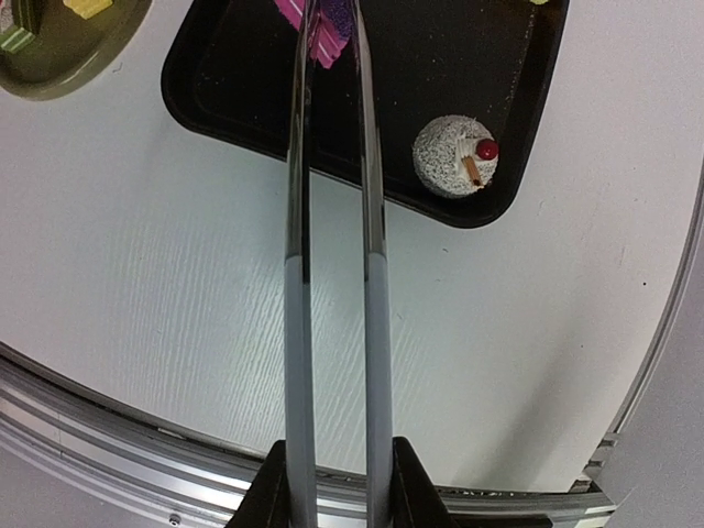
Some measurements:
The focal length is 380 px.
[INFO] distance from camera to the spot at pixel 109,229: 23.3 cm
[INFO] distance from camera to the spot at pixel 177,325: 25.0 cm
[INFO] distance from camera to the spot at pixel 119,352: 25.0 cm
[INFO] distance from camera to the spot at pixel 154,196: 23.2 cm
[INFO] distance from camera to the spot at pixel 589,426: 29.8 cm
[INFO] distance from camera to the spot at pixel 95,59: 19.9 cm
